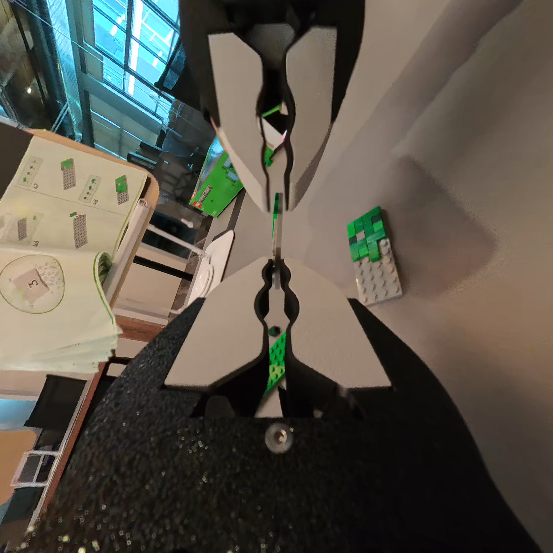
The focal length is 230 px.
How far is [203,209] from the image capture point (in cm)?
60.0

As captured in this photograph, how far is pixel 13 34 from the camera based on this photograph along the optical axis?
118.18 inches

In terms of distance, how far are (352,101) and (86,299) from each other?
1.430 feet

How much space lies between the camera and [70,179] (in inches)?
15.57

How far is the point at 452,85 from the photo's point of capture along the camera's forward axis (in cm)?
18.3

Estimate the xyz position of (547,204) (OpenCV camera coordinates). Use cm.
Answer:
(13.6, -3.6, 11.6)

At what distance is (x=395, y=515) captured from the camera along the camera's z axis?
0.131 ft

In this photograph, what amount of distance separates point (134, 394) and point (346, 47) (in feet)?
0.582

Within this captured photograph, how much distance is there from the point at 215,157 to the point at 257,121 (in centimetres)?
42.3

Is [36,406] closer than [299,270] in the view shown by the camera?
No

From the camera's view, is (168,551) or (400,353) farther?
(400,353)

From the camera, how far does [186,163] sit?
137.81 inches

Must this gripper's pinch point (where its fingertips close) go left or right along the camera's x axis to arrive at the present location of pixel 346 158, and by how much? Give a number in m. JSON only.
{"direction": "right", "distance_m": 0.079}

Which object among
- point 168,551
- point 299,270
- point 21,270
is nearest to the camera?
point 168,551

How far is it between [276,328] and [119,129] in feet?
21.182

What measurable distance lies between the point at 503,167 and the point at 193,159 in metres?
3.952

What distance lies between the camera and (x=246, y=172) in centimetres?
14.4

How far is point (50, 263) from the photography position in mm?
316

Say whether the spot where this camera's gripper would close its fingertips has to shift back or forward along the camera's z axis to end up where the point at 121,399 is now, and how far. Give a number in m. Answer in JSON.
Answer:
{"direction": "back", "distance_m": 0.084}

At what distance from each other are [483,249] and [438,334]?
0.054 m

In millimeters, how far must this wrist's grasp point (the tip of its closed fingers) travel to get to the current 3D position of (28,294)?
376

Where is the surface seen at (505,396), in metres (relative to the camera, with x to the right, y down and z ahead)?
(0.104, 0.054, 0.105)

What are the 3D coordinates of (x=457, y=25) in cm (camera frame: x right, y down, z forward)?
(15.5, -21.5, 19.9)

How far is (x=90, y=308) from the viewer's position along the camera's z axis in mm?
322

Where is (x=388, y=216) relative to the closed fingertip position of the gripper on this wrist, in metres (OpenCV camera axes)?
(0.091, -0.040, 0.045)

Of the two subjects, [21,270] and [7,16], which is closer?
[21,270]

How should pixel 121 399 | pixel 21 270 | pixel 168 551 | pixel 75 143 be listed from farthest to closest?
pixel 75 143
pixel 21 270
pixel 121 399
pixel 168 551
